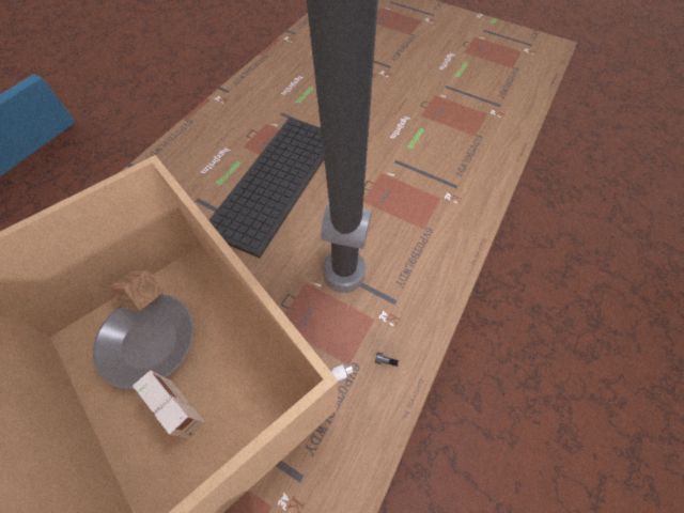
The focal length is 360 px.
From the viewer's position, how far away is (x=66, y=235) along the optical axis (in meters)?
0.494

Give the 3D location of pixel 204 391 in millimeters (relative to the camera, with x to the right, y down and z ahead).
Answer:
(-212, 209, 561)

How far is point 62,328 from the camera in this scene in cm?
60.4

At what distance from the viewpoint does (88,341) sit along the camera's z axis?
59.6 centimetres

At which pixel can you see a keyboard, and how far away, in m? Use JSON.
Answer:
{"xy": [269, 188], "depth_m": 0.745}

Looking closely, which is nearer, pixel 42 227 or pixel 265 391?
pixel 42 227

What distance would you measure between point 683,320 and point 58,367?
205.1cm

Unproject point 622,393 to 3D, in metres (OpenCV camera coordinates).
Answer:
(1.030, 0.504, 1.334)

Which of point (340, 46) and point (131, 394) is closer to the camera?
point (340, 46)

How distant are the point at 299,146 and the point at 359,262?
0.326 m

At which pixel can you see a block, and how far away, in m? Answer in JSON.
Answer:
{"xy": [136, 290], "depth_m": 0.559}

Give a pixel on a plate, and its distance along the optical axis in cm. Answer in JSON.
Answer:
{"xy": [143, 341], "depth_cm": 59.3}

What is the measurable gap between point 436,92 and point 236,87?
513 mm

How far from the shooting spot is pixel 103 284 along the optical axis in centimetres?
59.7

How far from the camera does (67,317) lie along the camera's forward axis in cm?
59.5

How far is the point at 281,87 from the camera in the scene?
0.934m

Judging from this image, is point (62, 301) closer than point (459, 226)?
Yes

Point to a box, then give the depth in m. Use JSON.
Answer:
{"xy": [168, 405], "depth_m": 0.478}

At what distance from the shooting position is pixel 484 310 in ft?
4.875

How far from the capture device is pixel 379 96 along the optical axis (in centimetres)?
92.2

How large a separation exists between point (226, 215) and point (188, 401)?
341mm
